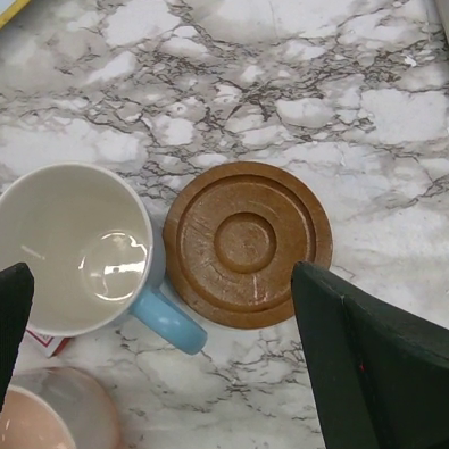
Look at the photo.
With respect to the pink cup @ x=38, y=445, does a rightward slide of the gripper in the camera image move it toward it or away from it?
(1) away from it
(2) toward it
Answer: 1
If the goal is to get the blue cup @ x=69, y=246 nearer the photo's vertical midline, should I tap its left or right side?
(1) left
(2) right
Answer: 1
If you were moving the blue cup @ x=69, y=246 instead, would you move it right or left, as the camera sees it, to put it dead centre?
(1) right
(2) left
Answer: 1
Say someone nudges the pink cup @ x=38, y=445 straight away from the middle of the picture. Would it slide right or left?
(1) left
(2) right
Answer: 1
